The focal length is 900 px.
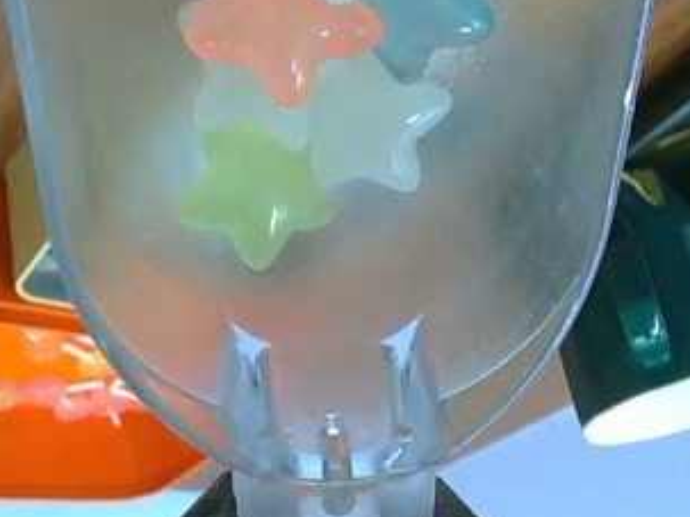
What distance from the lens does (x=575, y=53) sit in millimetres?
98

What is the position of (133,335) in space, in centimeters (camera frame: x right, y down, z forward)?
(-2.4, 0.9, 10.3)

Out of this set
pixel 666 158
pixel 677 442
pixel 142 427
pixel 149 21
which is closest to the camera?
pixel 149 21

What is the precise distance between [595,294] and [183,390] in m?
0.311

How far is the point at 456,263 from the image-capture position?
103mm

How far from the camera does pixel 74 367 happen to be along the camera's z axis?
0.464 m

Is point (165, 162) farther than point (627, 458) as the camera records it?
No

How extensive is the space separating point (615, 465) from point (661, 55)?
0.431 meters

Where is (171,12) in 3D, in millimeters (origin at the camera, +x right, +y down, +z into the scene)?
(-17, -24, 92)

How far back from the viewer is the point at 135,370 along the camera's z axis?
104 mm

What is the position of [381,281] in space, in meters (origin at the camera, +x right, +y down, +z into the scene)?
(0.004, 0.003, 0.103)

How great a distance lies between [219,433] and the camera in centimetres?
10.5

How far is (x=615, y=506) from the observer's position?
69.8 cm

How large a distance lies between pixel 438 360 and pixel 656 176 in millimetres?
350

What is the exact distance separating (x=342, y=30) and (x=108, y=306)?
0.040 metres

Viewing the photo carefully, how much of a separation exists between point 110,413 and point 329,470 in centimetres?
43.8

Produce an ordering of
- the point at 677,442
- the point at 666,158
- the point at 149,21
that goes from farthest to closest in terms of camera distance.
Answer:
the point at 677,442 > the point at 666,158 > the point at 149,21

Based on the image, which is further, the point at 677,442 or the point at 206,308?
the point at 677,442

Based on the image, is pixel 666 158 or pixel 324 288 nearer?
pixel 324 288

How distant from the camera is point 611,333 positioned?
0.378 meters

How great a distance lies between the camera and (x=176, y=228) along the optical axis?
0.328ft

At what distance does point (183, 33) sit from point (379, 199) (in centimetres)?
2.7

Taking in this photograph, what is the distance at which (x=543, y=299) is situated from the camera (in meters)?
0.106
